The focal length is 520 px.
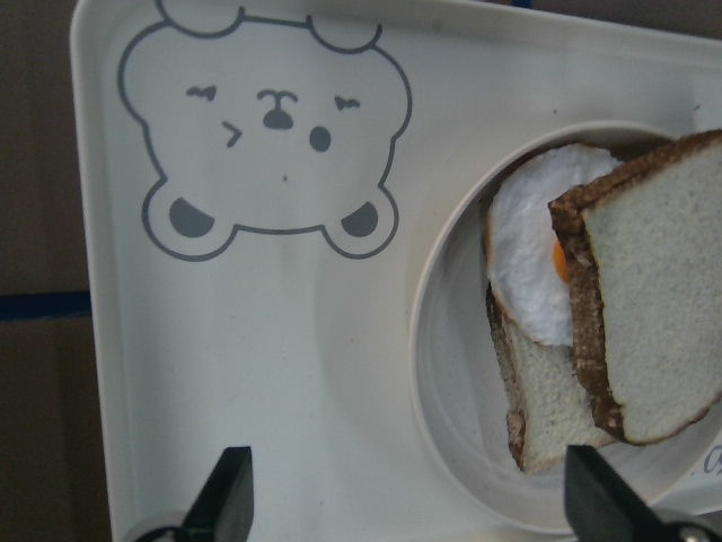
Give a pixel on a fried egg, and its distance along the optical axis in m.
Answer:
(531, 261), 0.224 m

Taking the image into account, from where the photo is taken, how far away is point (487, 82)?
0.237 metres

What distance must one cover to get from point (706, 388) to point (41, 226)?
30.2cm

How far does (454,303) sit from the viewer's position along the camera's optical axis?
0.247 m

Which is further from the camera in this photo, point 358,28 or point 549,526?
point 549,526

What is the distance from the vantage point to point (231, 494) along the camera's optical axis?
124 mm

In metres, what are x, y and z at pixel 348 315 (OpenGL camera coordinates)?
(-0.007, -0.019, -0.234)

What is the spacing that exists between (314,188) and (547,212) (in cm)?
10.0

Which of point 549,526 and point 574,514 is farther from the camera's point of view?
point 549,526

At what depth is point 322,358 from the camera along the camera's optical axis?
0.234m

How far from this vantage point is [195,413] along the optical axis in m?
0.221

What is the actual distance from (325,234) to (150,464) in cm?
12.1

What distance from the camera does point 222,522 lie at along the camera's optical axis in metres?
0.116

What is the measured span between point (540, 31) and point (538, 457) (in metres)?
0.200

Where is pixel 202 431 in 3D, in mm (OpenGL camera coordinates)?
(-69, -68, -223)

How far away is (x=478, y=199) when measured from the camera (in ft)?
0.797

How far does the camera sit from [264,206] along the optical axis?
21.6 centimetres

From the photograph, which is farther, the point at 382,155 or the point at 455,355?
the point at 455,355
